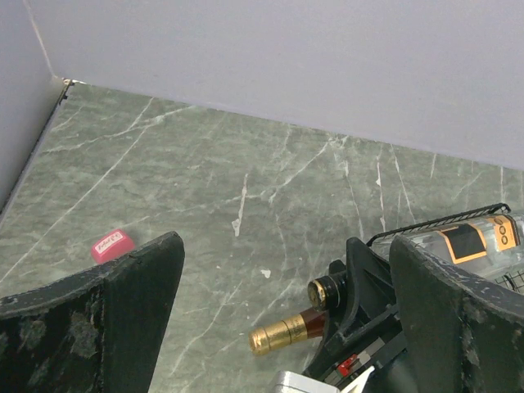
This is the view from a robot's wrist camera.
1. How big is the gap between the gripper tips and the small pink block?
about 31.4 cm
